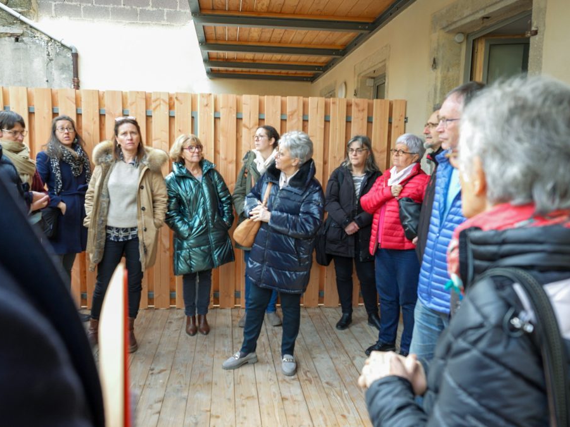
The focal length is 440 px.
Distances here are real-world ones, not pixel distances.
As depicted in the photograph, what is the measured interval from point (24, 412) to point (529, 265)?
3.14ft

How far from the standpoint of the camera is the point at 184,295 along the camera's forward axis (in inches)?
160

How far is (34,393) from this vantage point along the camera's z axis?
15.4 inches

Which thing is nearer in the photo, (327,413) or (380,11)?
(327,413)

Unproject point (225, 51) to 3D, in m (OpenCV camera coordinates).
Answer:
(-0.98, -2.68, 7.23)

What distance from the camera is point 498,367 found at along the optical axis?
2.97 feet

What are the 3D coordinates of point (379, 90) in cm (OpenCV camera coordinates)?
(147, -194, 693)

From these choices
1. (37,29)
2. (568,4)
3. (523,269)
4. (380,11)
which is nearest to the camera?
(523,269)

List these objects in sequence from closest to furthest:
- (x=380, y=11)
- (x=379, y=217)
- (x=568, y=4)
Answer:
(x=568, y=4), (x=379, y=217), (x=380, y=11)

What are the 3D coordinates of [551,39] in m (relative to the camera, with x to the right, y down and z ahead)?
(1.80, -1.18, 3.02)

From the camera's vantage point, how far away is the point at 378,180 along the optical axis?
374 cm

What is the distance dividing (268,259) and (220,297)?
1.71 m

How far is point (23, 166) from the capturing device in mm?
3179

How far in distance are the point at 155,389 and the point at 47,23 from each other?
8.64 metres

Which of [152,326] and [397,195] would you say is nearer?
[397,195]

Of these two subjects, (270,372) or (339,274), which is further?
(339,274)

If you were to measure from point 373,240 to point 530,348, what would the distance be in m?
2.90

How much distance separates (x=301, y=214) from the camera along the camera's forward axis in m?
3.24

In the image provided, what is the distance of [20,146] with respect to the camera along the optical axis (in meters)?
3.26

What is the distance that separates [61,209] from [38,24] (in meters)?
7.01

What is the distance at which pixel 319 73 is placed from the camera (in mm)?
9487

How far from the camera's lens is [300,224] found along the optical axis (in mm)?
3184

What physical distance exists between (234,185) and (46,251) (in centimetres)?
408
